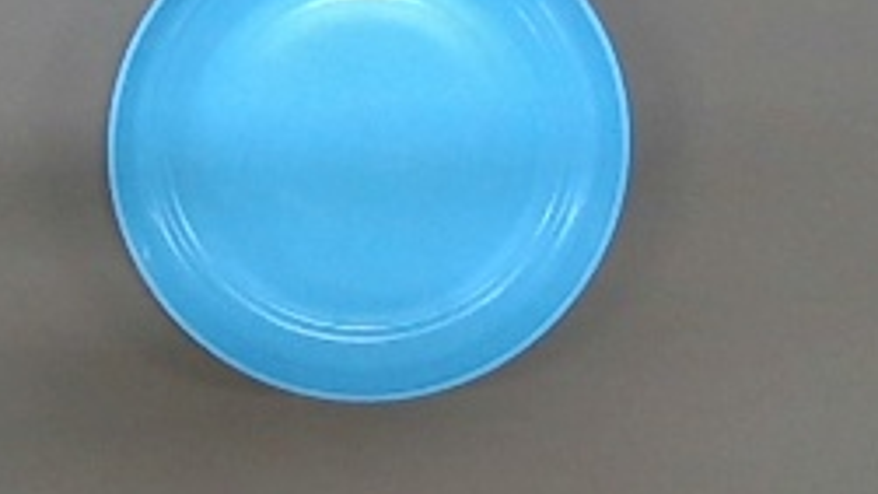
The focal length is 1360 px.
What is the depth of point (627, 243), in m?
0.549
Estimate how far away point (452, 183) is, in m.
0.536
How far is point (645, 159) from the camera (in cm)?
54.3
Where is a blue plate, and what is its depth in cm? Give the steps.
Pixel: (365, 138)
Edge pixels: (110, 145), (627, 145)
Apparent size = 627 - 110 = 517 px
Actual size ~ 19.7 cm
Distance = focal length * actual size / apparent size = 1360 * 19.7 / 517 = 51.8 cm
